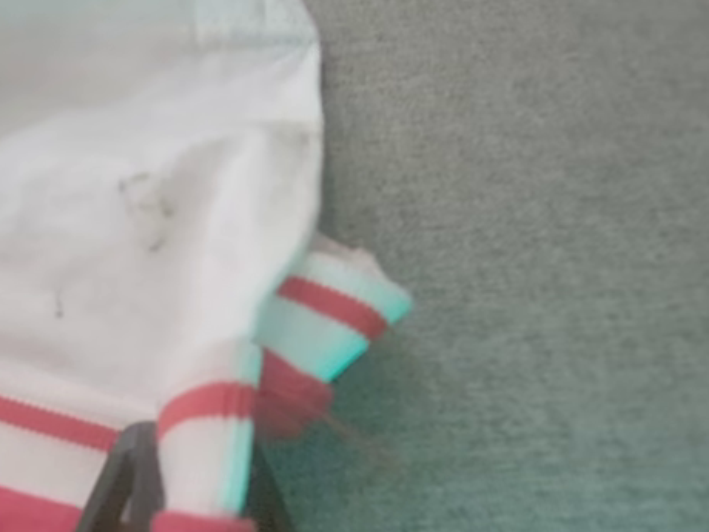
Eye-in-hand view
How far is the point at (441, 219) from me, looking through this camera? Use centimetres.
13.0 cm

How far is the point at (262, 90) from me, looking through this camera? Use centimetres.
14.5 cm

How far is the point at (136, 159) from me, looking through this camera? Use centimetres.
12.1 cm

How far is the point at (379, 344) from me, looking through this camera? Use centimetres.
11.2 cm

